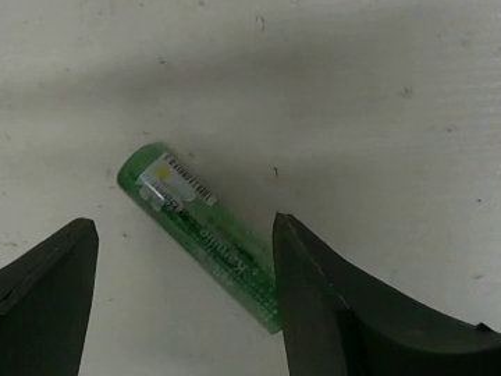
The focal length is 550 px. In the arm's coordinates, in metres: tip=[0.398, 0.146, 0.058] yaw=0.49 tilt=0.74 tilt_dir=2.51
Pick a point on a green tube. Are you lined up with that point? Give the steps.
Green tube: pixel (152, 177)
Going straight down, the gripper lands at: (213, 204)
Error right in the image ≈ -0.018 m
Error up in the image ≈ 0.009 m
Image right, in the arm's axes = (cos(yaw), sin(yaw)) = (cos(0.49), sin(0.49)) = (0.882, 0.471)
Image up, in the arm's axes = (-sin(yaw), cos(yaw)) = (-0.471, 0.882)
Move = error right × image right + error up × image up = -0.018 × (0.882, 0.471) + 0.009 × (-0.471, 0.882) = (-0.020, -0.001) m
New position = tip + move = (0.398, 0.146) + (-0.020, -0.001) = (0.378, 0.145) m
Distance to move = √((-0.020)² + (-0.001)²) = 0.02002 m
Lined up (within 0.02 m)? 0.02002 ≥ 0.02, so no
